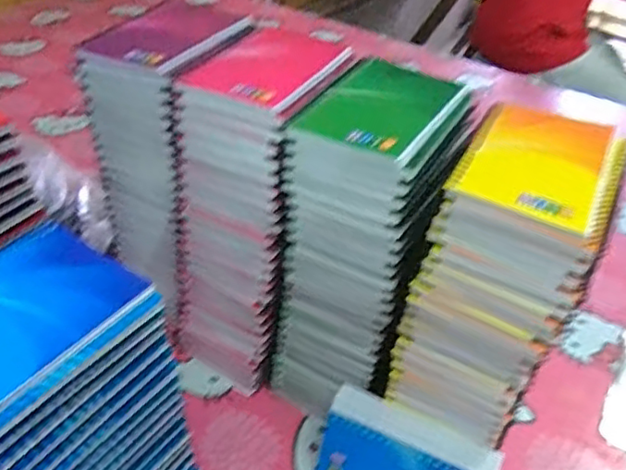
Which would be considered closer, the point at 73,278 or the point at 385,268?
the point at 73,278

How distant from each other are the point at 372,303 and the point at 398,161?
0.124 meters

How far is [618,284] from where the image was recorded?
717 mm

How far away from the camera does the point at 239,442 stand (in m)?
0.538

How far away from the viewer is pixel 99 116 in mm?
501

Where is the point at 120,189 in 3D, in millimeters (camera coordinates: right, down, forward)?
(-174, -41, 553)

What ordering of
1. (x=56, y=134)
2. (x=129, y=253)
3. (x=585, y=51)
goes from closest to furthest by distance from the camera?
1. (x=129, y=253)
2. (x=56, y=134)
3. (x=585, y=51)

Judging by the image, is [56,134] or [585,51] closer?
[56,134]

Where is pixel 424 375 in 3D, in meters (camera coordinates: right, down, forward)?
(0.082, 0.103, 0.453)

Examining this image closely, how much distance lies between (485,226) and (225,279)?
246 mm

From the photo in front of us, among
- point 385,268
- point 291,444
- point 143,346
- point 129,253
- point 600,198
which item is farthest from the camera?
point 129,253

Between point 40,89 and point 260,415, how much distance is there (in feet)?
2.483

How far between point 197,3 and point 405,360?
1.117 metres

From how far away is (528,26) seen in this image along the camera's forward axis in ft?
5.810

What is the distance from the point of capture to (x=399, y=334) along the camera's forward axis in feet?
1.459

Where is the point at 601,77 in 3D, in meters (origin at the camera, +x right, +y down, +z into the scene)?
(0.855, -0.467, 1.834)

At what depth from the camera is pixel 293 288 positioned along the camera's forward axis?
0.488 meters

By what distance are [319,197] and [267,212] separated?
0.183ft

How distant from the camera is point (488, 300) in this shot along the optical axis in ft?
1.282

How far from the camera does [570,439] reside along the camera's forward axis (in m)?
0.561

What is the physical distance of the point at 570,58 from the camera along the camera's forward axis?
1.804 m

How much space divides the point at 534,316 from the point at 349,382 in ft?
0.595

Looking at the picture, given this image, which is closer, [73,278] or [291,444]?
[73,278]
